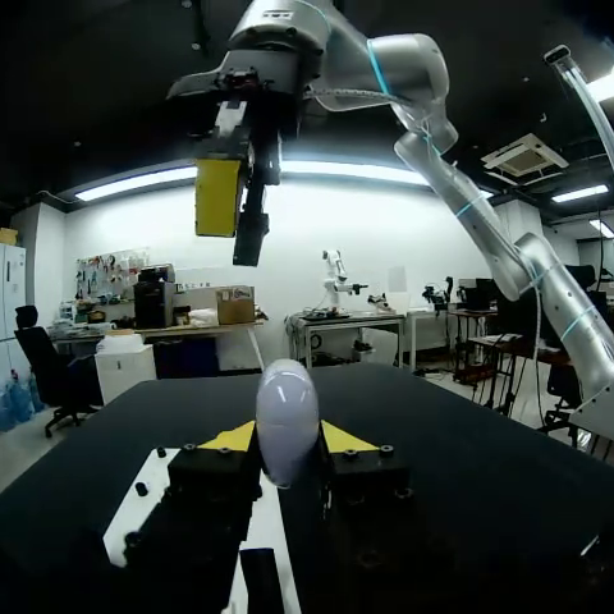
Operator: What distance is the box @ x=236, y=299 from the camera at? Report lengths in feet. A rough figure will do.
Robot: 8 feet
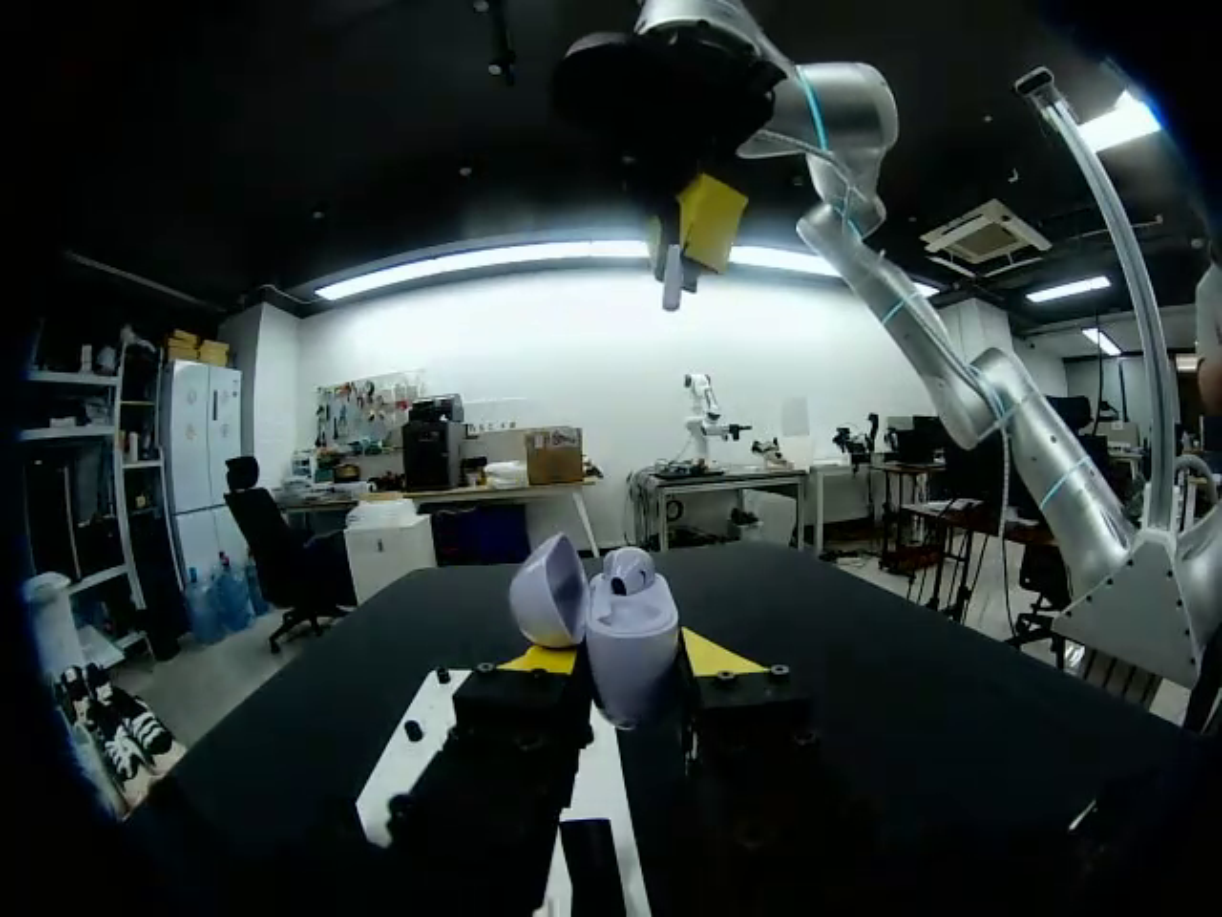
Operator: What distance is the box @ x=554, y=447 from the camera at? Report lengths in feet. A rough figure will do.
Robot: 8 feet
